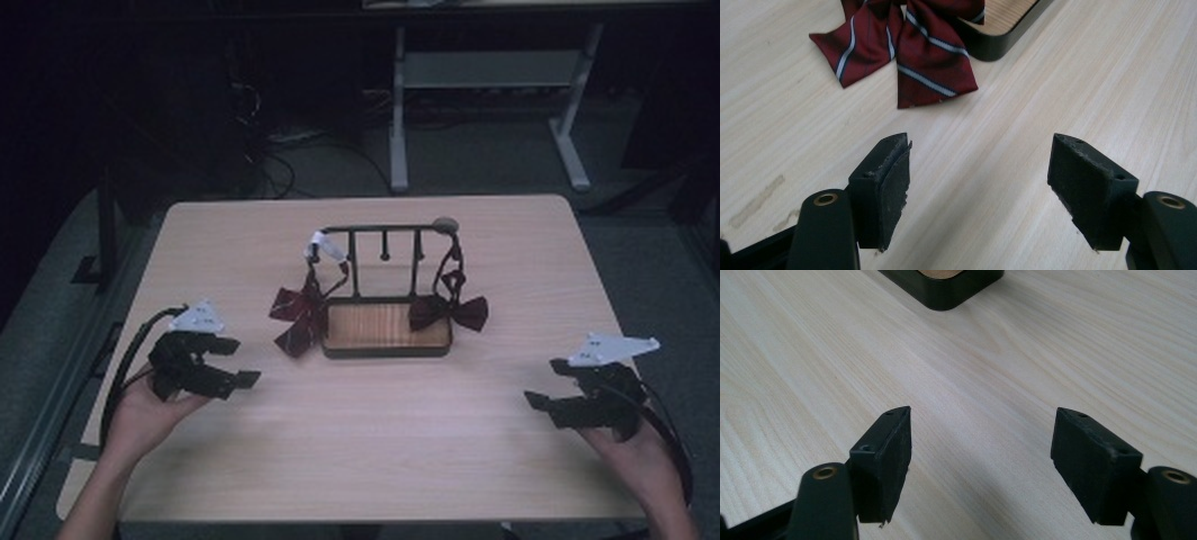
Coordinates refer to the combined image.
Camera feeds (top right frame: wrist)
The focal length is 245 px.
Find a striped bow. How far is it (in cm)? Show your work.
Location: (900, 47)
Edges: (823, 54), (967, 54)
Size in pixels = 967 - 823 = 144 px
Physical size ≈ 11.7 cm
Distance = focal length * physical size / size in pixels = 245 * 11.7 / 144 = 19.9 cm
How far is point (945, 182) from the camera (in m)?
0.17
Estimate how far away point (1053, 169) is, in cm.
9.8
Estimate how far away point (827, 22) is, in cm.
22.2
